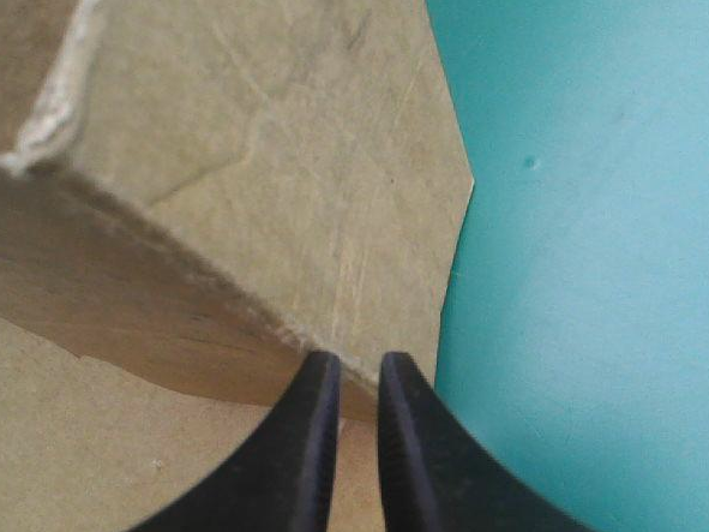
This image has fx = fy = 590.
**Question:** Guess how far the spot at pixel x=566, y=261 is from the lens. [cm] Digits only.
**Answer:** 22.5

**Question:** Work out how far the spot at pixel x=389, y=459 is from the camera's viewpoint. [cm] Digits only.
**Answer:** 10.2

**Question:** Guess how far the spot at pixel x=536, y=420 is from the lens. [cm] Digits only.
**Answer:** 21.3

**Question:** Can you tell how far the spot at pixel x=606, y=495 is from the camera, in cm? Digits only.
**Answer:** 20.0

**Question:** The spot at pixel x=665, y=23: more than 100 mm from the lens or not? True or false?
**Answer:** True

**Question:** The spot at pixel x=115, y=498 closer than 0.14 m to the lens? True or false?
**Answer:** False

